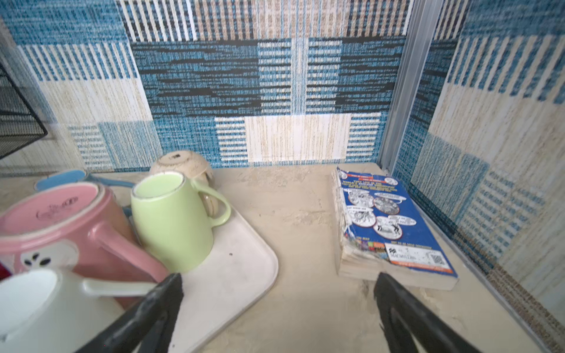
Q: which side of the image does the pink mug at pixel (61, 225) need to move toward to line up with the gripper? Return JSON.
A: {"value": "right"}
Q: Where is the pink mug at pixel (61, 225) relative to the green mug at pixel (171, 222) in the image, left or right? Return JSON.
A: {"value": "left"}
